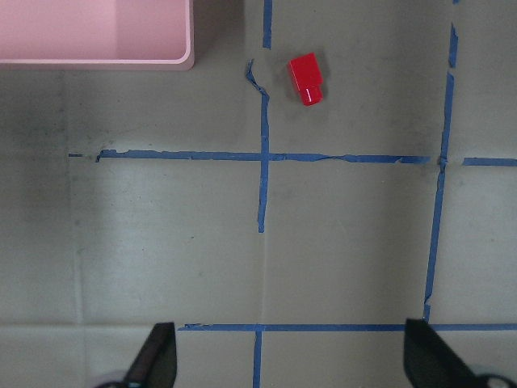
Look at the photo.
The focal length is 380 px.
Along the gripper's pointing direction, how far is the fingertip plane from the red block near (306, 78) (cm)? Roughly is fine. About 31 cm along the axis.
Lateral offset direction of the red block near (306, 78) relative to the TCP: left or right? Right!
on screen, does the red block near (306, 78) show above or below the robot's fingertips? The red block near (306, 78) appears above the robot's fingertips in the picture.
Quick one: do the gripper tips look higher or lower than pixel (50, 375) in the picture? In the picture, the gripper tips appear higher than pixel (50, 375).
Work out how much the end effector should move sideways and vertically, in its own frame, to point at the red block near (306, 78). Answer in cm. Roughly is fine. The gripper should go 4 cm to the right and 16 cm up.
